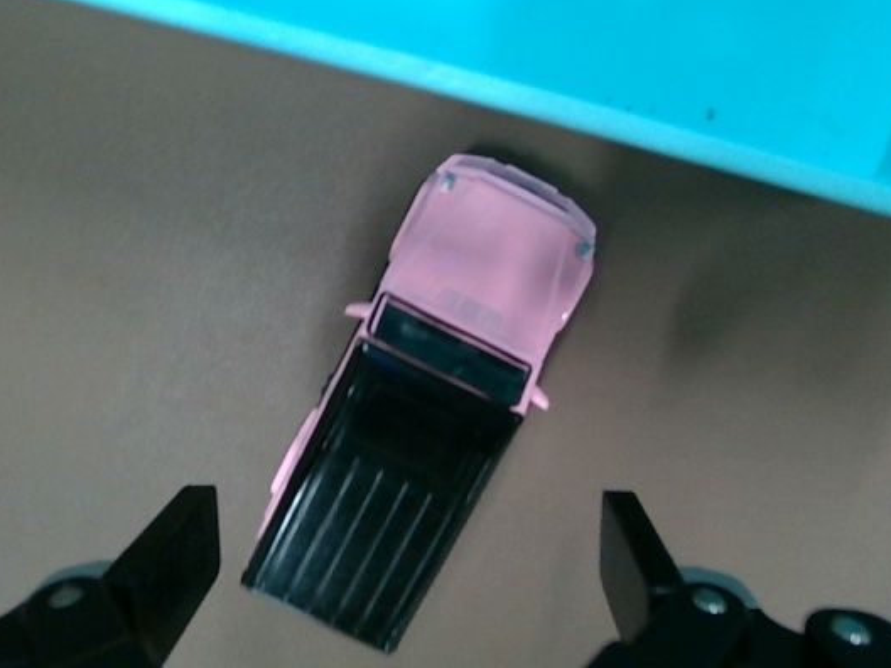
Teleop here, how wide is the pink jeep toy seen at (383, 473) so I can set the jaws? Tell me briefly.
roughly 45 millimeters
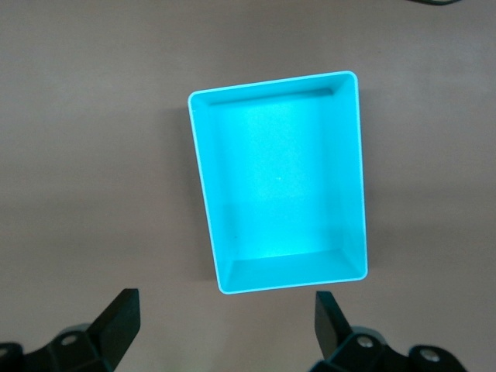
Teleop here, how wide is the turquoise bin seen at (277, 143) so I can set the jaws? Tell me briefly.
roughly 239 millimeters
